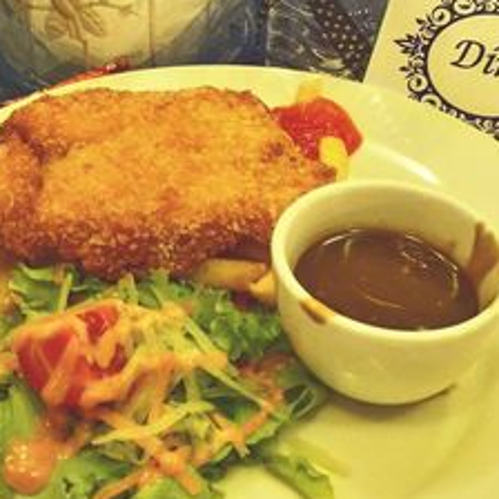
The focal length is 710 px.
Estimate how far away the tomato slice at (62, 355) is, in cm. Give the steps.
Edges: (12, 352), (127, 352)
Real size: about 3.5 cm
Apparent size = 127 - 12 = 115 px
Depth = focal length * real size / apparent size = 710 * 3.5 / 115 = 21.6 cm
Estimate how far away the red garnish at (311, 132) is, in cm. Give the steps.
Edges: (271, 109), (361, 144)
Real size: about 4.1 cm
Apparent size = sqrt((361 - 271)^2 + (144 - 109)^2) = 97 px
Depth = focal length * real size / apparent size = 710 * 4.1 / 97 = 30.0 cm
